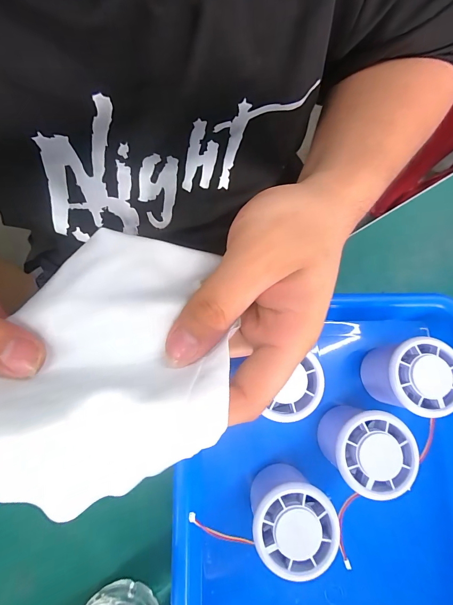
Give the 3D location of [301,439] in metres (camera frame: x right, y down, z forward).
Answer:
(0.065, 0.119, 0.267)

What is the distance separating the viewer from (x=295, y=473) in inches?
9.80

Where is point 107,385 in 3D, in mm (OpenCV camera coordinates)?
(-53, 37, 137)

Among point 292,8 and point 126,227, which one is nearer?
point 292,8

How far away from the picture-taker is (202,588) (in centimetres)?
24.0

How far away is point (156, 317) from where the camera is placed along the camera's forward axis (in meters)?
0.16

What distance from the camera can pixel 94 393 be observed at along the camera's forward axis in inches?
5.32

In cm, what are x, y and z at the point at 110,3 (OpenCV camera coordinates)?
(-6.0, -15.3, 15.8)

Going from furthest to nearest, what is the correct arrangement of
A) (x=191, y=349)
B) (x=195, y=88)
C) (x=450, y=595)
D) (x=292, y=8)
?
(x=450, y=595) > (x=195, y=88) > (x=292, y=8) > (x=191, y=349)

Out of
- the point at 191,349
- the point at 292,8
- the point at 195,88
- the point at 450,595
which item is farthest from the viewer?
the point at 450,595

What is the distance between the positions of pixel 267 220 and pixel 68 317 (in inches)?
4.36

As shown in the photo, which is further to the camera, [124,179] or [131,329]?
[124,179]

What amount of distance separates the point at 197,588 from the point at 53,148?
1.164 feet

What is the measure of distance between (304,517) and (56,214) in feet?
0.99

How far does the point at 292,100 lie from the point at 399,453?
263mm

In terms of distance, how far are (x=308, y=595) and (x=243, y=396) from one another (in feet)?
0.73

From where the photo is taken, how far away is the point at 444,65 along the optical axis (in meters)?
0.24

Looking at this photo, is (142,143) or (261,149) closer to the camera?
(142,143)

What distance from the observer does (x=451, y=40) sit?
238 millimetres

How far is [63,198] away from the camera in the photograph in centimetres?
26.4

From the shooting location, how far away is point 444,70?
0.810 ft

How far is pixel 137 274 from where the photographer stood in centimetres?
16.7

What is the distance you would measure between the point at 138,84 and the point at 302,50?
4.30 inches
